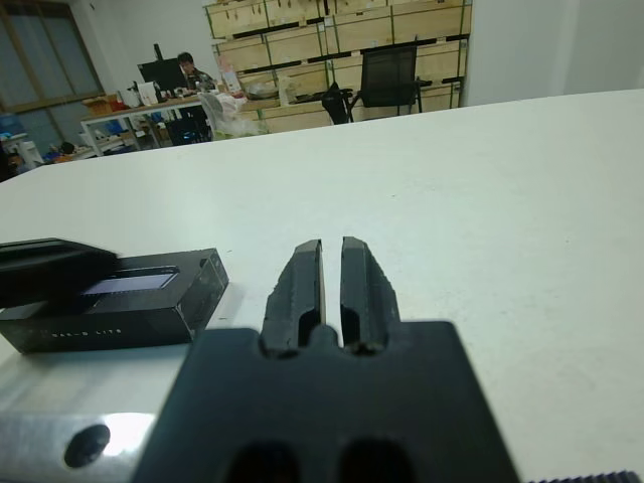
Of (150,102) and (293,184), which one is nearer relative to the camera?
(293,184)

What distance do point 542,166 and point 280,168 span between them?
0.309 m

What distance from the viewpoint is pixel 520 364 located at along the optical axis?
4.90 inches

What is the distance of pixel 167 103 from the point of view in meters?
2.960

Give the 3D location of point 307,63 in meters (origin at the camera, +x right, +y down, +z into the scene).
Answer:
(-0.221, -1.703, 2.610)

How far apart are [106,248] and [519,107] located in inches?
25.72

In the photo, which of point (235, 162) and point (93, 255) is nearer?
point (93, 255)

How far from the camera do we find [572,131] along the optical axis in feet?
1.234

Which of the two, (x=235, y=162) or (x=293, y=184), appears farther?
(x=235, y=162)

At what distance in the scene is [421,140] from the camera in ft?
1.432

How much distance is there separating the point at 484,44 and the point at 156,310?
2.718 m

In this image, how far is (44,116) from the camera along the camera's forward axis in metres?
3.605

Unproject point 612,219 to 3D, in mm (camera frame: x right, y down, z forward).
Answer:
(192, -26, 202)

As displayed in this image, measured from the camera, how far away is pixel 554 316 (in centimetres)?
14.2

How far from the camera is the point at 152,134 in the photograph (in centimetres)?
386.7

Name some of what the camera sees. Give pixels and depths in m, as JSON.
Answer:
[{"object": "box", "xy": [120, 313], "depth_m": 0.149}]

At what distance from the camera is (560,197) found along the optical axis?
0.238 meters

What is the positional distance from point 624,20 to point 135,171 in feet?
9.191
